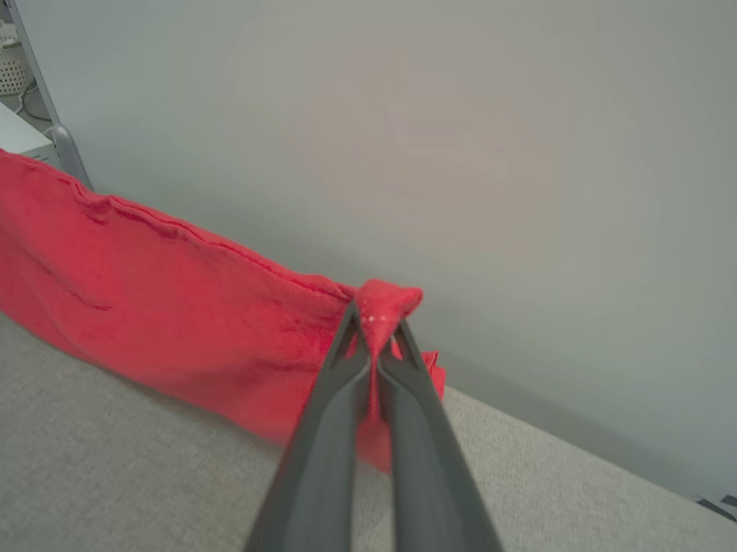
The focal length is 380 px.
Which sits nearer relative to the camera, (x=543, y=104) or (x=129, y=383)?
(x=129, y=383)

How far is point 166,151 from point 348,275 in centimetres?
29.1

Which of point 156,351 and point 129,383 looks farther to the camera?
point 129,383

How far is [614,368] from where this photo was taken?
0.39 metres

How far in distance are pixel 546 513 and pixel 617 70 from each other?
289 millimetres

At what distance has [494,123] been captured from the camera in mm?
297

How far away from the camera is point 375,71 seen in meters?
0.31

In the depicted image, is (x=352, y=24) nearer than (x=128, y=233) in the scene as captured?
No

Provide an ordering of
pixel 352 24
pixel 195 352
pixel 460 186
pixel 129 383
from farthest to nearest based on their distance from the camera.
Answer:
1. pixel 460 186
2. pixel 352 24
3. pixel 129 383
4. pixel 195 352

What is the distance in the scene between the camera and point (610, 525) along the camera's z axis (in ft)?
0.80

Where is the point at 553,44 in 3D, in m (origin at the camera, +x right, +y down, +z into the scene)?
(0.124, -0.156, 0.251)

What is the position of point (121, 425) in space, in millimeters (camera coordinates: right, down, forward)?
(-142, 87, 212)

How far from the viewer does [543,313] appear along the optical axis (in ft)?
1.27

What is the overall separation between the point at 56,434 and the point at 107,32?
435mm

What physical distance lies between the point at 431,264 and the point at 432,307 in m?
0.06

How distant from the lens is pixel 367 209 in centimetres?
40.1

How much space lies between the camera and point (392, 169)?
360 millimetres

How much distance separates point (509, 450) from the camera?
270 millimetres

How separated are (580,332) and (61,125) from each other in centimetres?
76.9

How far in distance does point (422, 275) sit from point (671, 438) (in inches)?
12.14

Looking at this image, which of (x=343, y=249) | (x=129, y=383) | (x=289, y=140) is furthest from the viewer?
(x=343, y=249)

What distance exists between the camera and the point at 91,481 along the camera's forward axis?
18.8cm

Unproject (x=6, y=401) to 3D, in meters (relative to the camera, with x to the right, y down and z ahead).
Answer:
(-0.208, 0.072, 0.205)
